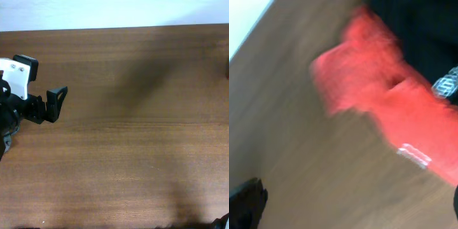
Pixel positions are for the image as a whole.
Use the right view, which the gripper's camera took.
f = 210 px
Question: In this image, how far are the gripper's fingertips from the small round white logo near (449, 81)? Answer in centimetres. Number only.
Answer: 20.2

